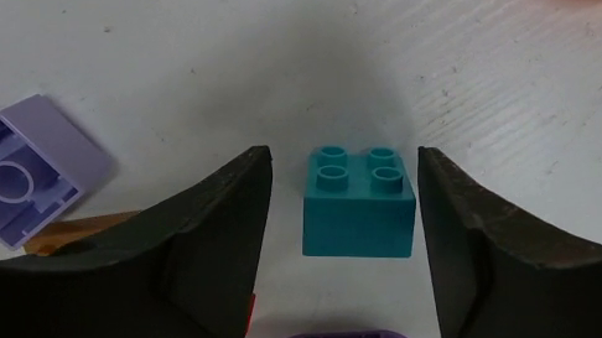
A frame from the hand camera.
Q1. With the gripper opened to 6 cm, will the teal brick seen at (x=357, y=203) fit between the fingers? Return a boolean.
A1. True

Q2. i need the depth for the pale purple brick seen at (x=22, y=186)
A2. Its depth is about 14.2 cm.

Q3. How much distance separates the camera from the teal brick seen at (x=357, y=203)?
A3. I'd say 13.4 cm.

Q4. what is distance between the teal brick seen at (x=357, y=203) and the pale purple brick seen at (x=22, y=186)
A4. It's about 9.9 cm.

